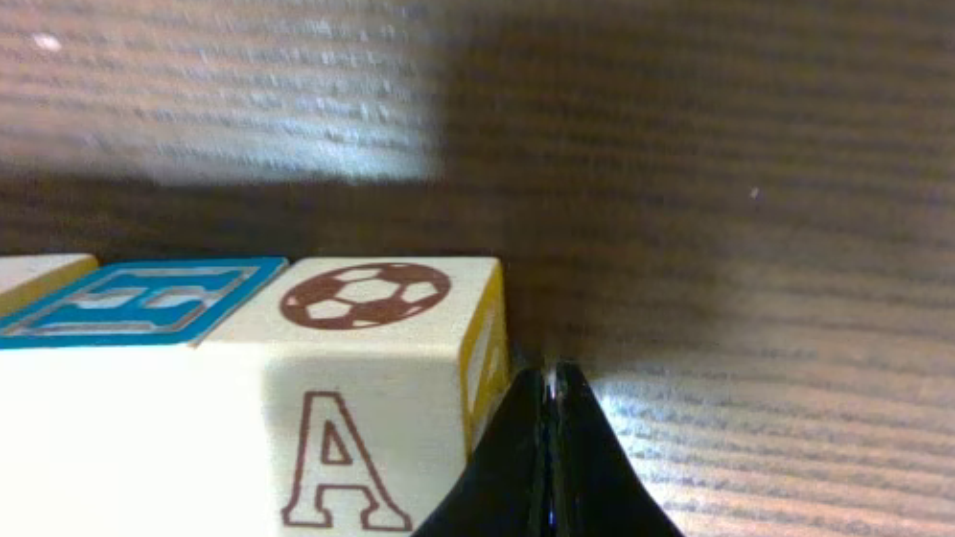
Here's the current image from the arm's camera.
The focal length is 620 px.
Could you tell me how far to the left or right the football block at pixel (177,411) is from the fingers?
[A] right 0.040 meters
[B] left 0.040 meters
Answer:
[B]
